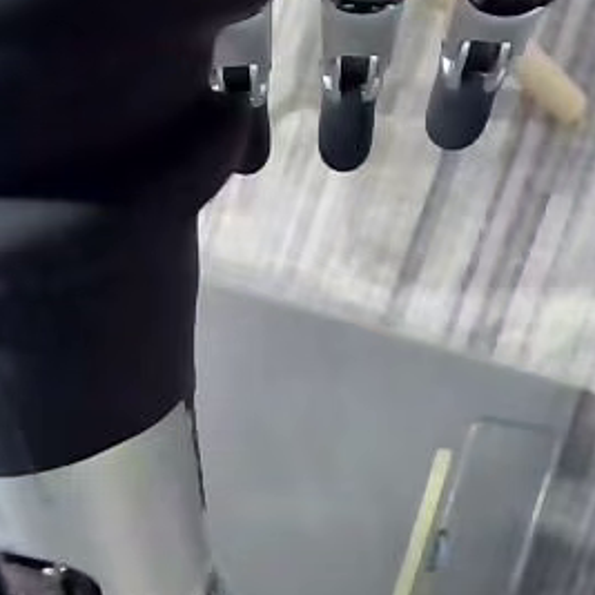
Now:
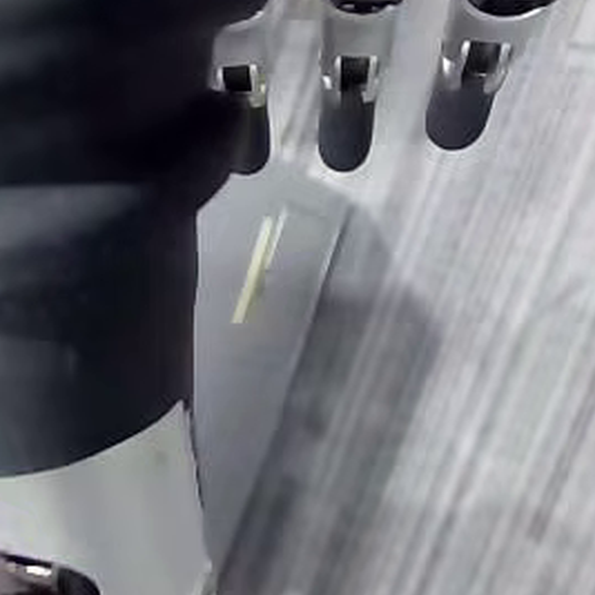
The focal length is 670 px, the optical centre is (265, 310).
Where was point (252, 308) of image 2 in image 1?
[423, 580]
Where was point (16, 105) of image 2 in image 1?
on the gripper
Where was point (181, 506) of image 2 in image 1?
on the gripper
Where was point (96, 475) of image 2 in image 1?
on the gripper
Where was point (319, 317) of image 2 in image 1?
[534, 569]
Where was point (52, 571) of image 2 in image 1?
on the gripper
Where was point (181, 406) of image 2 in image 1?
on the gripper
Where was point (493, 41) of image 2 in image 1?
on the gripper
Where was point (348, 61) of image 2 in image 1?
on the gripper
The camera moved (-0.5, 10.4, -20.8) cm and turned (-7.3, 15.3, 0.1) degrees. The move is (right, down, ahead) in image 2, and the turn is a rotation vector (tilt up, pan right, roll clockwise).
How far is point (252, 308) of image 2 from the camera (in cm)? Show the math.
In image 1: (423, 580)
Lens distortion: small
With the camera's turn undone = (423, 580) rotated by (7.3, -15.3, -0.1) degrees = (239, 479)
Disparity in y = 479 − 308 = 171 px
Pixels from centre = 479 − 310 = 169 px
Depth = (focal length × move down − pixels from centre × move ahead) / disparity = (670 × 10.4 − 169 × (-20.8)) / 171 = (6968 − (-3515.2)) / 171 = 10483.2 / 171 = 61.3 cm
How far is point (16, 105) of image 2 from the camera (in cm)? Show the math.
In image 1: it moves with the camera, so can't triangulate
Depth by eye ≈ 4.8 cm
